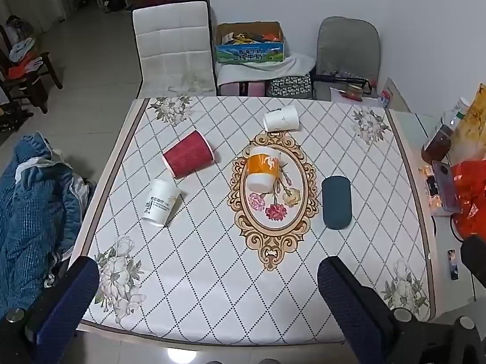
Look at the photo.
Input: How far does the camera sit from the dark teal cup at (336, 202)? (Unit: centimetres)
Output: 54.1 cm.
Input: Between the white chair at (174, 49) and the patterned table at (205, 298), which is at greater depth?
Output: The white chair.
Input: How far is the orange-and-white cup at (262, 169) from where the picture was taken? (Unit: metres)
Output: 0.588 m.
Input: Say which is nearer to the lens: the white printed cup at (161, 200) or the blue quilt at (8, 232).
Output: The white printed cup.
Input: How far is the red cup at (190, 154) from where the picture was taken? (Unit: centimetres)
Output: 63.0 cm.
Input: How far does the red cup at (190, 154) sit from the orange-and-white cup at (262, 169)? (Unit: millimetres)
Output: 172 mm.
